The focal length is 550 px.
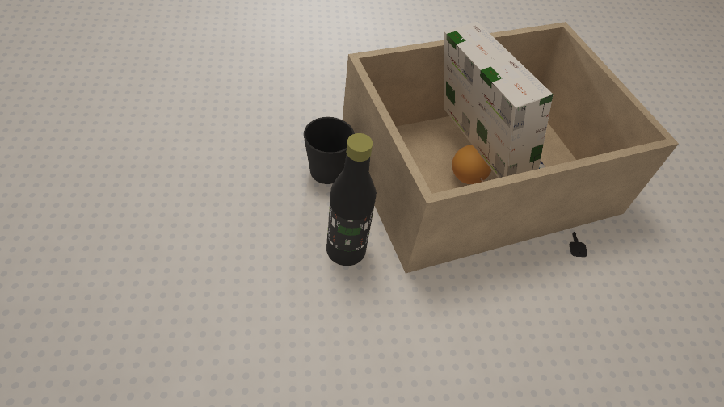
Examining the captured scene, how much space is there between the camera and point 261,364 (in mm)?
709

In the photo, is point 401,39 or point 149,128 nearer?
point 149,128

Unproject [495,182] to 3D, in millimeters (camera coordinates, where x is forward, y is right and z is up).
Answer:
(711, 173, 28)

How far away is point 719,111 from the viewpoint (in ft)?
3.658

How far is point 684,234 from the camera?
2.978 feet

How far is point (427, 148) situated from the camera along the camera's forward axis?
0.969 meters

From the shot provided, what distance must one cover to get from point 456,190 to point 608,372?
0.332 metres

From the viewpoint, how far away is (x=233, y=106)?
0.993 m

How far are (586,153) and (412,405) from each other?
542 mm

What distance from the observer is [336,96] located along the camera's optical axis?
103.4cm

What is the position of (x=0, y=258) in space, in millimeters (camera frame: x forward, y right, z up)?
(766, -504, -77)

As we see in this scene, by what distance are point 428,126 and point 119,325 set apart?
23.74 inches

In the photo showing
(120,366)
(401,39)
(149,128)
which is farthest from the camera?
(401,39)

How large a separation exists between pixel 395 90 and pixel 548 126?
0.318 m

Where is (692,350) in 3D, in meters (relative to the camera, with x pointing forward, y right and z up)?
(0.779, 0.469, -0.209)

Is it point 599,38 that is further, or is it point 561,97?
point 599,38

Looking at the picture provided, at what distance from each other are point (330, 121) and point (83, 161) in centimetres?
40.3

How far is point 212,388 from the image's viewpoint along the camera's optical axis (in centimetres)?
68.5

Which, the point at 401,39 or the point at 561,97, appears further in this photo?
the point at 401,39

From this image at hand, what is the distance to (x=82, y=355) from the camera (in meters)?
0.695

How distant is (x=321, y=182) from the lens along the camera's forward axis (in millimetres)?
899

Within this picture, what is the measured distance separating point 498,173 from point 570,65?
269 mm

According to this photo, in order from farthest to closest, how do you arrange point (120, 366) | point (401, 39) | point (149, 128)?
point (401, 39)
point (149, 128)
point (120, 366)
